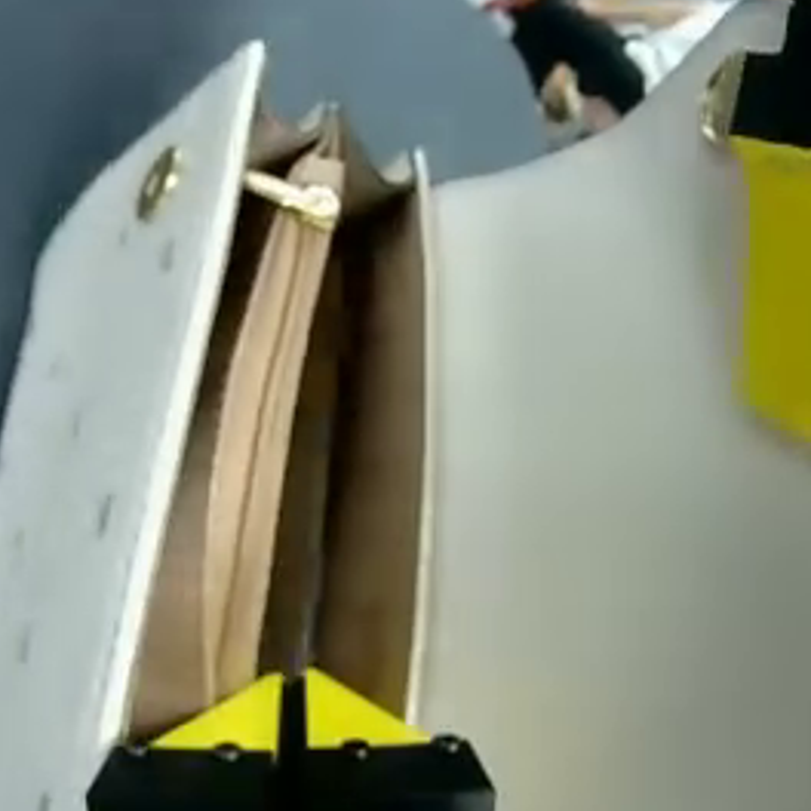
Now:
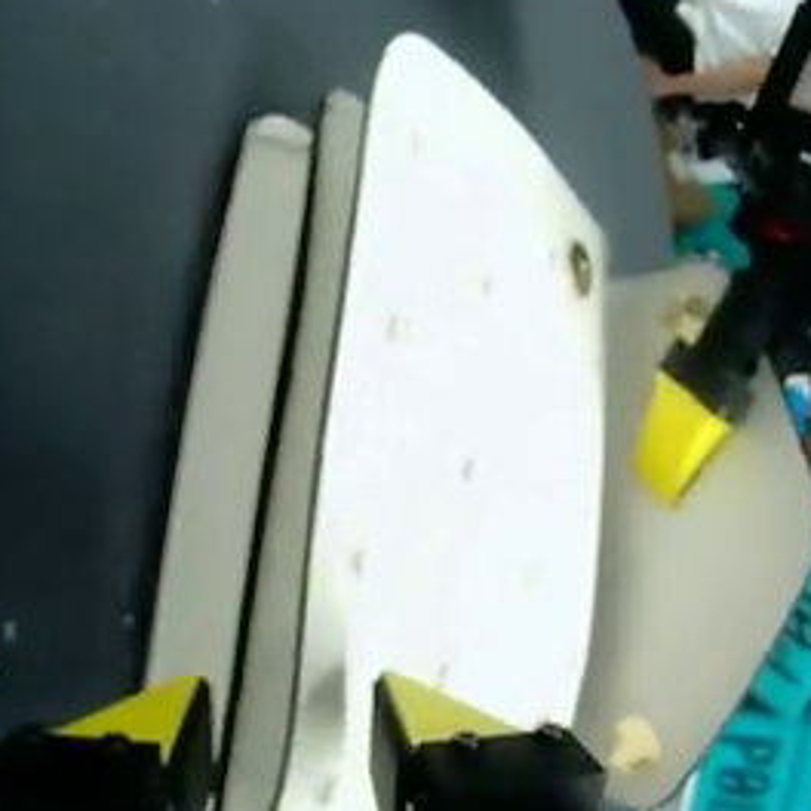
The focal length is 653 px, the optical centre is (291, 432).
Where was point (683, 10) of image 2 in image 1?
[632, 48]
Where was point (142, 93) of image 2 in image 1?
out of view
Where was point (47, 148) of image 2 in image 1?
out of view
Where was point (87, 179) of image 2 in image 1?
out of view
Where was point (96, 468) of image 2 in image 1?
out of view
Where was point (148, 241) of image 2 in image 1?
out of view
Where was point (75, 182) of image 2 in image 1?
out of view
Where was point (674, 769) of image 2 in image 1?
out of view
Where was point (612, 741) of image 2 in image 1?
out of view
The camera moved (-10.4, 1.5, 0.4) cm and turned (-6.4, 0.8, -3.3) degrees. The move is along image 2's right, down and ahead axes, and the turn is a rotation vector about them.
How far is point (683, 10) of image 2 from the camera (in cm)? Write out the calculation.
Match in image 1: (632, 48)
Lens distortion: too large to triangulate
Depth: about 138.4 cm
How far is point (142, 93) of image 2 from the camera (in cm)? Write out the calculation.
Match in image 1: out of view, so can't triangulate
Depth: about 15.0 cm
